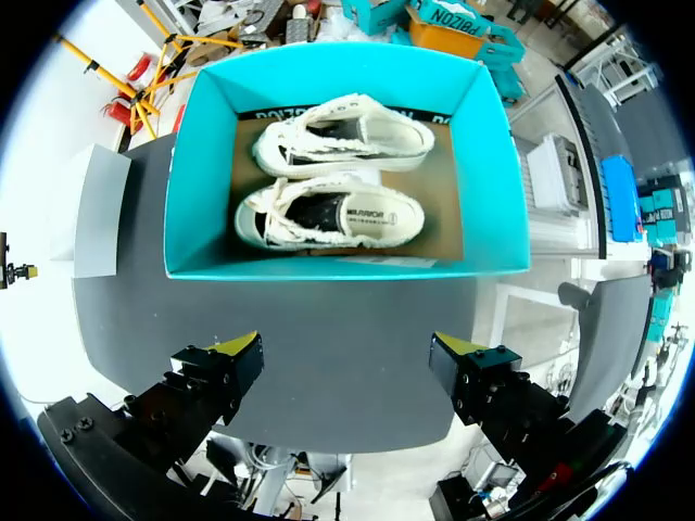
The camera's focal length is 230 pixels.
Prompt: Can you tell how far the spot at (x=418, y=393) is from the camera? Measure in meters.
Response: 0.354 meters

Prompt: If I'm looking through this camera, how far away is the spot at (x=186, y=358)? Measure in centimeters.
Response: 6.6 centimeters

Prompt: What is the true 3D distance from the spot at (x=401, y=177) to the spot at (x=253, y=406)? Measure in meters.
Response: 0.493 meters

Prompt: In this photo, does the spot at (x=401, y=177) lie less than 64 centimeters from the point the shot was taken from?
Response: Yes

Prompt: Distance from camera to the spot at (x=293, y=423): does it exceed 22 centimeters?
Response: Yes

